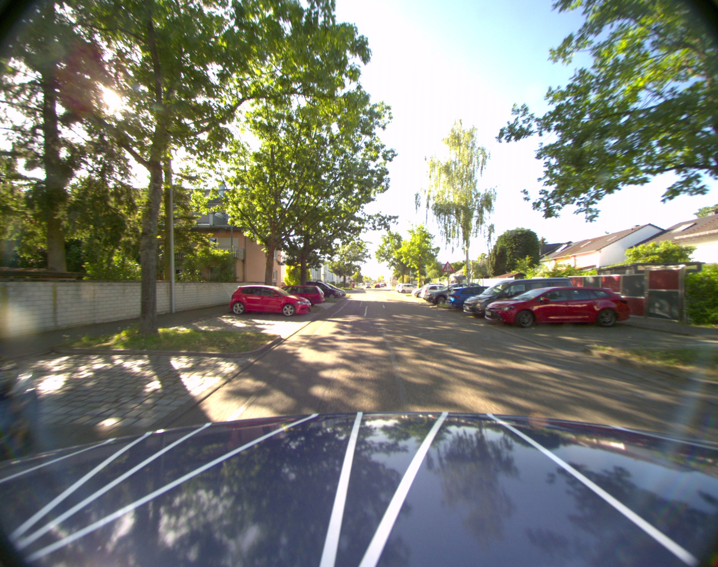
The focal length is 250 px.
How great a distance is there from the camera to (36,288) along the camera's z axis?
6.71 metres

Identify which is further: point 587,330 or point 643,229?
point 643,229

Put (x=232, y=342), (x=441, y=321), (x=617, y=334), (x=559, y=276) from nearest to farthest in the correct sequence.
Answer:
(x=232, y=342), (x=617, y=334), (x=441, y=321), (x=559, y=276)

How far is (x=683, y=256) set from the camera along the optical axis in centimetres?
2106

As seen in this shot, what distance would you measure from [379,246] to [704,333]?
46425 mm

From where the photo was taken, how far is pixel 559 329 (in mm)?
9534

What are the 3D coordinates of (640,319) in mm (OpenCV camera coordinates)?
(11566, 1361, 10422)

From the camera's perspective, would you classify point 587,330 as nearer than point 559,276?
Yes

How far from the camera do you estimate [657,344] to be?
706 cm

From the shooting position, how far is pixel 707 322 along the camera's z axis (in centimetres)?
831

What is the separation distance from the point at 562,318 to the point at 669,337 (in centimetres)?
262

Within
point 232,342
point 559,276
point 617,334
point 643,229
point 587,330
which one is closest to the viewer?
point 232,342

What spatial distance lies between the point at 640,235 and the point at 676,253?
13520 mm

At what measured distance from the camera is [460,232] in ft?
59.6

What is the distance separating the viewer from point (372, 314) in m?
14.1

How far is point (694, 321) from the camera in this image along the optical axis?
28.2ft

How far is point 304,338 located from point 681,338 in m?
11.2

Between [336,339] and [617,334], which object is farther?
[617,334]

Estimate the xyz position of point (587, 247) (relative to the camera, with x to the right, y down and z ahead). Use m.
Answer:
(32.33, -5.55, 35.92)

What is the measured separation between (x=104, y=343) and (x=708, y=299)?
1787cm

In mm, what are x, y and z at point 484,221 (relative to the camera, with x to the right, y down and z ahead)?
(8327, -4353, 16878)

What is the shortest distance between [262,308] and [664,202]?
13.2 metres

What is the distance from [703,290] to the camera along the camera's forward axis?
27.6 ft
